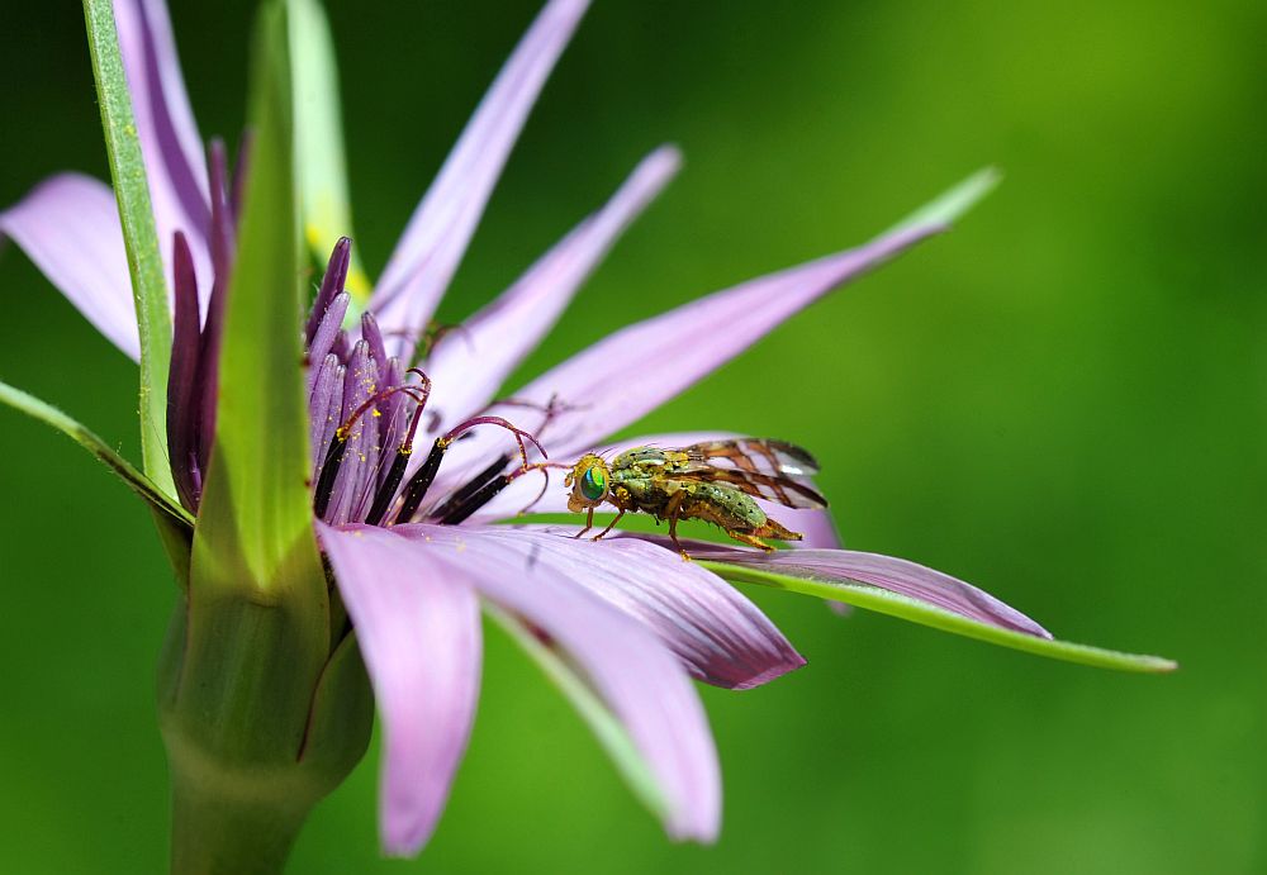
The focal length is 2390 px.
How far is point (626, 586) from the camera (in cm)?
5.3
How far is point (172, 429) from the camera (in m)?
0.05
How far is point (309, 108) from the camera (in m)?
0.07
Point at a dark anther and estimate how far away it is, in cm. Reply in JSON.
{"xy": [399, 460], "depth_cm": 6.0}
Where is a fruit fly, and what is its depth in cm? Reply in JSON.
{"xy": [701, 486], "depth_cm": 5.9}
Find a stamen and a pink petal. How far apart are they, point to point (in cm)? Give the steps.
Stamen: pixel (439, 455), depth ≈ 6.1 cm
Pink petal: pixel (670, 353), depth ≈ 6.6 cm
Gap in the image plane ≈ 0.7 cm
Depth gap = 6.6 - 6.1 = 0.5 cm
Straight-line distance = √(gap in the image plane² + depth gap²) = √(0.7² + 0.5²) = 0.9 cm
